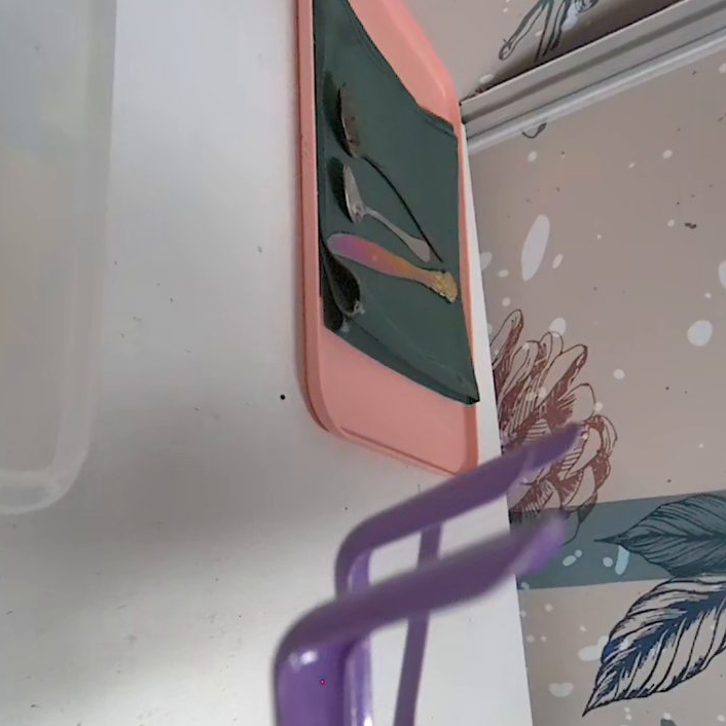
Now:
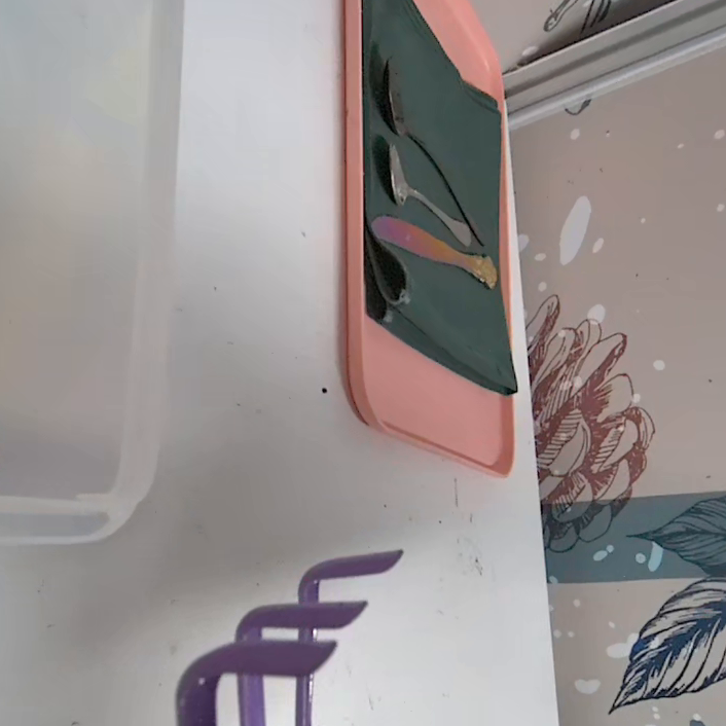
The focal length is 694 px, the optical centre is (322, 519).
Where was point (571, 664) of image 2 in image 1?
[544, 668]
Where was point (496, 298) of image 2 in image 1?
[456, 311]
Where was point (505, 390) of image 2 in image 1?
[467, 399]
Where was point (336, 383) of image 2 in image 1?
[295, 390]
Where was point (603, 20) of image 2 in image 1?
[554, 48]
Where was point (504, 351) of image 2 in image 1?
[465, 361]
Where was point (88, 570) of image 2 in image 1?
[47, 561]
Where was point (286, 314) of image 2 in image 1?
[243, 324]
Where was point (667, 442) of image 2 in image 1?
[630, 448]
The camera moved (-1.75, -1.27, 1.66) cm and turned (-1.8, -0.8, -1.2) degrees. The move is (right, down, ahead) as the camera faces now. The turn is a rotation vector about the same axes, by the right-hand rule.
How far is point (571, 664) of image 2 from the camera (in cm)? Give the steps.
In image 1: (544, 668)
Lens distortion: small, but non-square pixels can throw off triangulation
Depth ≈ 81.2 cm
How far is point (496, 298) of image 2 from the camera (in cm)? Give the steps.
In image 1: (456, 311)
Lens distortion: small, but non-square pixels can throw off triangulation
Depth ≈ 61.7 cm
